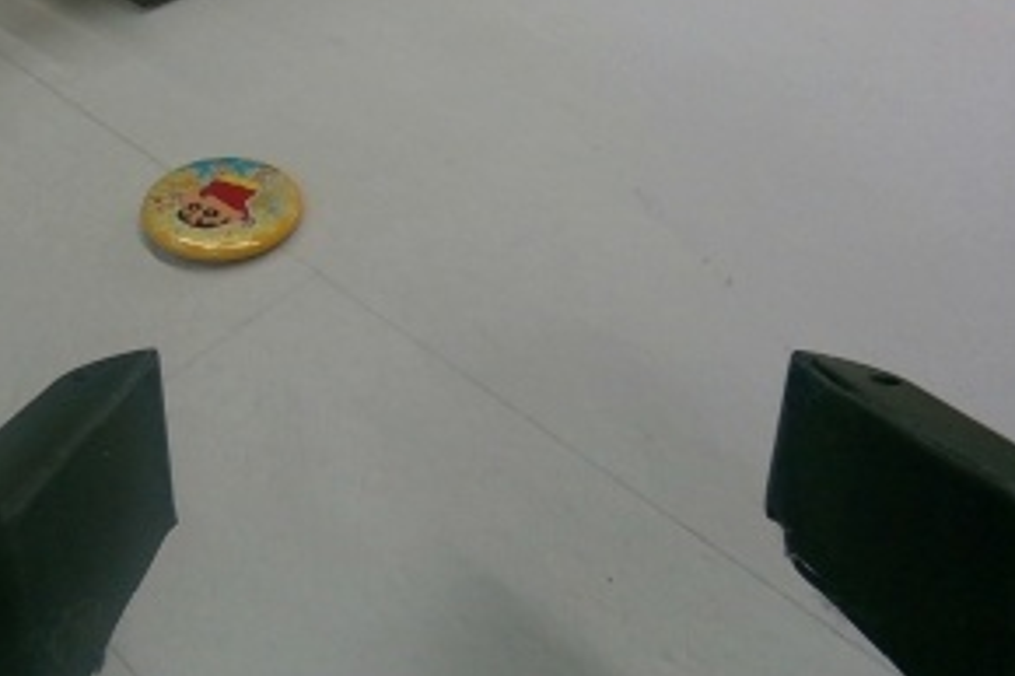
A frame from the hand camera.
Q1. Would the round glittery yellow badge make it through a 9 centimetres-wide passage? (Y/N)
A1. Y

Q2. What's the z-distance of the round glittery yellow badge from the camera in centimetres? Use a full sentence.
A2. The camera's distance to the round glittery yellow badge comes out to 20.9 centimetres.

